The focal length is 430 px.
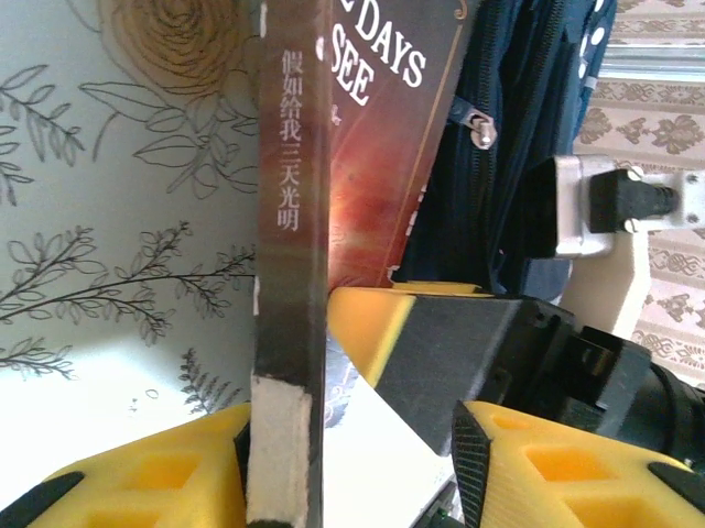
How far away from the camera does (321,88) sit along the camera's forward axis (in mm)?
68

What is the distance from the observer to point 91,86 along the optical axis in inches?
3.45

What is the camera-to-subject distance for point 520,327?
144 mm

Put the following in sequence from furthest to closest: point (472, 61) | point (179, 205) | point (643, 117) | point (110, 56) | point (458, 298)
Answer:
point (643, 117) → point (472, 61) → point (458, 298) → point (179, 205) → point (110, 56)

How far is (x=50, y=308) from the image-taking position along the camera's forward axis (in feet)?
0.30

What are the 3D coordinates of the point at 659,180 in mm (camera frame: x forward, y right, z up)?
(153, 109, 30)

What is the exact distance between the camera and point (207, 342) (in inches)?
5.32

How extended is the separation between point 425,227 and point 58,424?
0.536 feet

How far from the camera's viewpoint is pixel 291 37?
0.07 metres

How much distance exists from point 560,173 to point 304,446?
145mm

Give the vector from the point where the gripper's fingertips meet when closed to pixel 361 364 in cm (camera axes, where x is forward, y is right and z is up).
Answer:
(5.5, 0.0, 0.0)

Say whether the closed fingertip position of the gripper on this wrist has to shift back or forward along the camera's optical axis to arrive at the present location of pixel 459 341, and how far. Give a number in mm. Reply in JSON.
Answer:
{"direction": "forward", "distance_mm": 51}

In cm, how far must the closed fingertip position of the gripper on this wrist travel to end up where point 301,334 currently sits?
3.9

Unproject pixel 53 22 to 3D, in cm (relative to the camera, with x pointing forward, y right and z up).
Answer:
(8.0, -5.7, 4.5)

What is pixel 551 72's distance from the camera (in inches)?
8.30

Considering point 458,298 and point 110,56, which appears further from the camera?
point 458,298

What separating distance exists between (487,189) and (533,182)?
0.02 meters

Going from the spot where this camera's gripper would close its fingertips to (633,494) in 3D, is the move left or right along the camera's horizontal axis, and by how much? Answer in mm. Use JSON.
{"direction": "right", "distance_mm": 36}

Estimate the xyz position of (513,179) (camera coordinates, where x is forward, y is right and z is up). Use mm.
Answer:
(208, 77, 41)

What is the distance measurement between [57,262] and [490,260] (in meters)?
0.17

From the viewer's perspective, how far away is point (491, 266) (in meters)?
0.21

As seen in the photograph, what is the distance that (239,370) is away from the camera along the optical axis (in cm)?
15.2

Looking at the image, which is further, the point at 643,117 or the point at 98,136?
the point at 643,117

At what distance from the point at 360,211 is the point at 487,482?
4.27 inches

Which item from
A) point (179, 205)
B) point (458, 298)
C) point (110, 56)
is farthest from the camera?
point (458, 298)

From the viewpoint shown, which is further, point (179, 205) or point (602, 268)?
point (602, 268)

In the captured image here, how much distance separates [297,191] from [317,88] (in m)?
0.02
